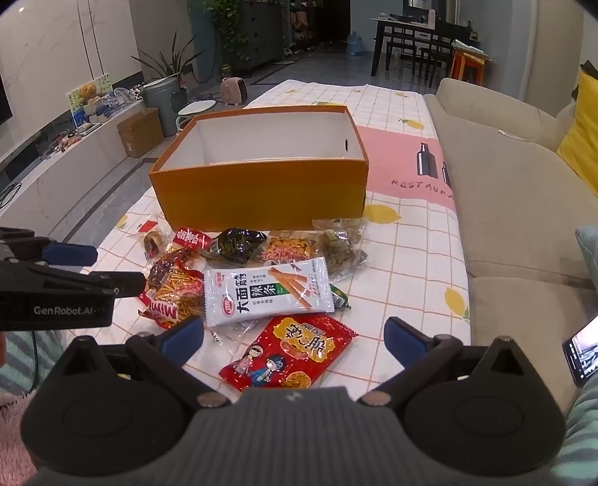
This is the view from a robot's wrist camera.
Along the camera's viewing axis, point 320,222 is 0.35 metres out.
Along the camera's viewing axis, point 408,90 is 2.37 metres out.
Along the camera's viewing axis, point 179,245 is 0.39 metres out.
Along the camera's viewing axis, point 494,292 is 0.33 metres out.
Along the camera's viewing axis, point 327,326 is 0.28 metres out.
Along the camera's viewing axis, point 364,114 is 0.71 metres out.
